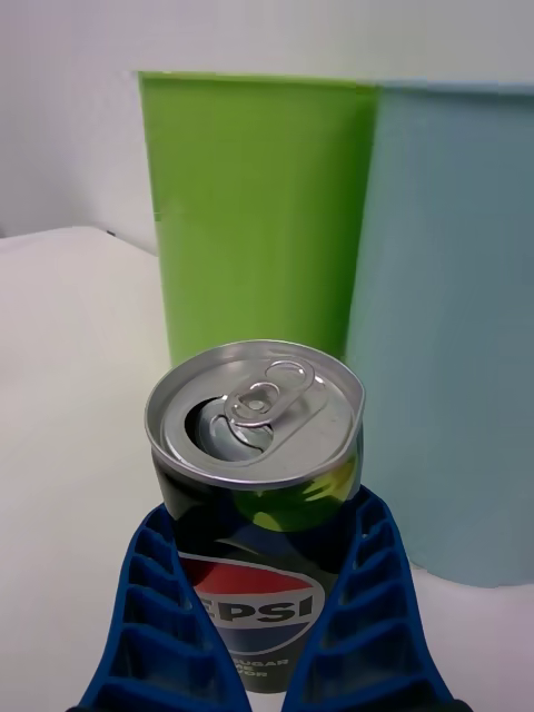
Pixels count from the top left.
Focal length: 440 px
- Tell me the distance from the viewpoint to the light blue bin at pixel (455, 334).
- 0.165m
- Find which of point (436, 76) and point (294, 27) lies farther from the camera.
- Point (294, 27)
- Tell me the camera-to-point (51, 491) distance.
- 0.269m
